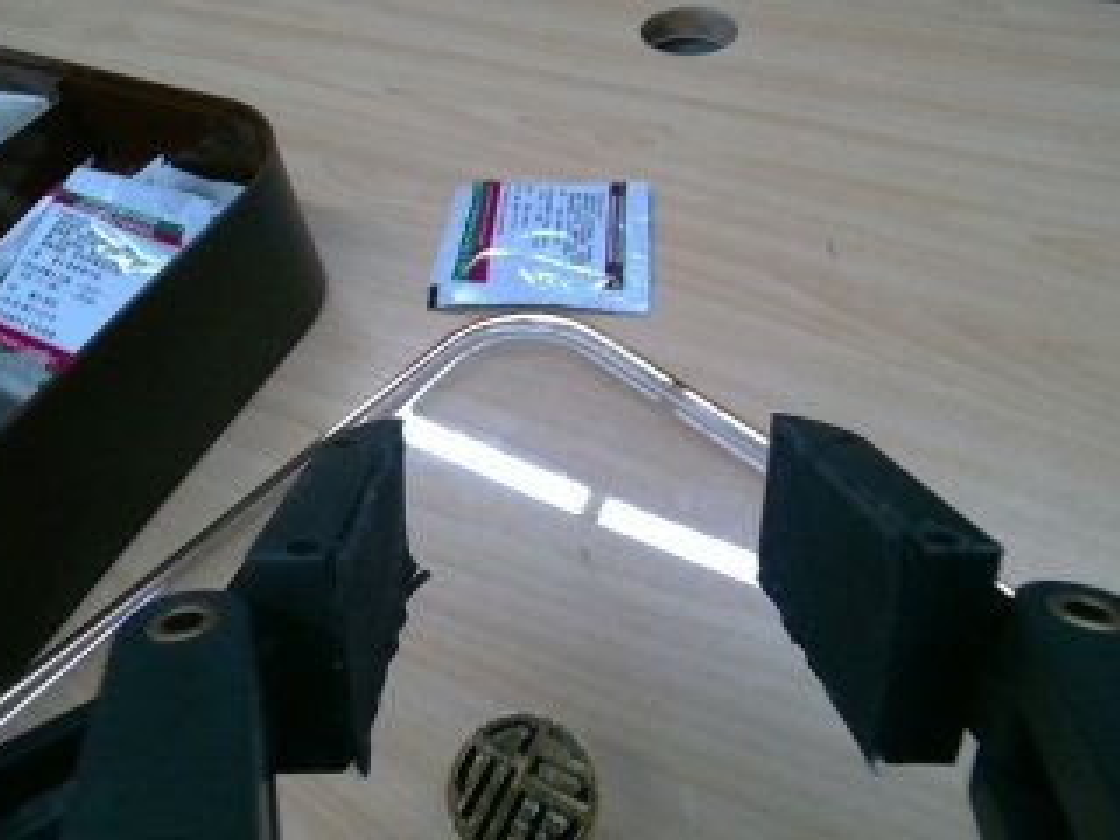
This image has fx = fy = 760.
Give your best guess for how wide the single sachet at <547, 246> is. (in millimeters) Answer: 81 millimeters
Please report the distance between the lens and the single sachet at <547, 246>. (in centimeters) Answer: 29.8 centimeters
